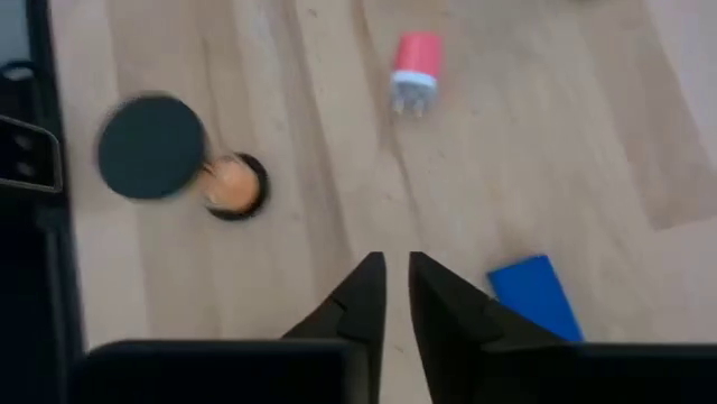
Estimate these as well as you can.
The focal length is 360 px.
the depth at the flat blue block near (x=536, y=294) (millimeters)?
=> Along the camera's viewing axis, the flat blue block near (x=536, y=294) is 204 millimeters out.
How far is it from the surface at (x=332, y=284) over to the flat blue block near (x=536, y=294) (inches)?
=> Between the surface at (x=332, y=284) and the flat blue block near (x=536, y=294), the distance is 4.7 inches.
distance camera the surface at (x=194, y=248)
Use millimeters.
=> In camera coordinates, the surface at (x=194, y=248) has a depth of 239 millimeters.
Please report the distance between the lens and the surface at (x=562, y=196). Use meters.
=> The depth of the surface at (x=562, y=196) is 0.226 meters.
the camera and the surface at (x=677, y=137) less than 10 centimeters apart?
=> Nope
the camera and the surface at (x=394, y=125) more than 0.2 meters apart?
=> Yep
